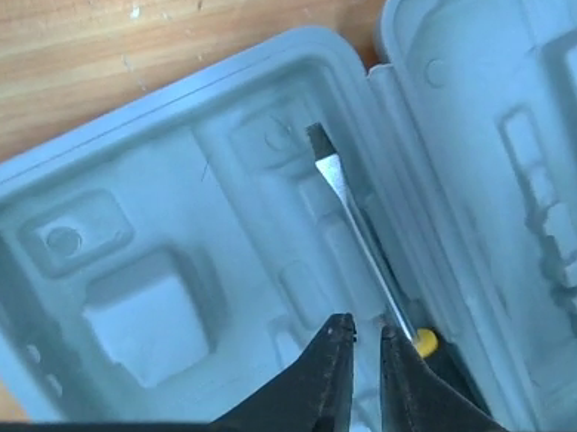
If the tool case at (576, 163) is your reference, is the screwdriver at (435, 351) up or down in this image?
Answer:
down
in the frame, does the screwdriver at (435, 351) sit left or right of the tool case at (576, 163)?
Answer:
left
